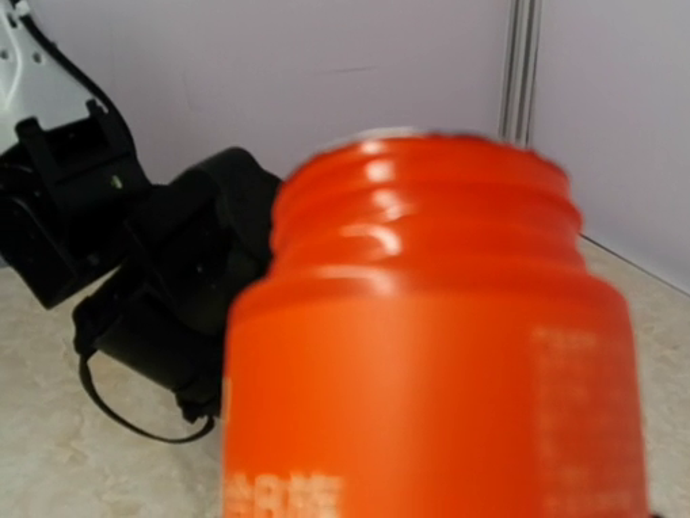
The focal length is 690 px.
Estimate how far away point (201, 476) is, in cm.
40.9
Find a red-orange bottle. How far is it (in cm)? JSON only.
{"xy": [431, 358], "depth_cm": 6.2}
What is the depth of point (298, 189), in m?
0.082
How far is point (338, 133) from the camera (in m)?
0.857
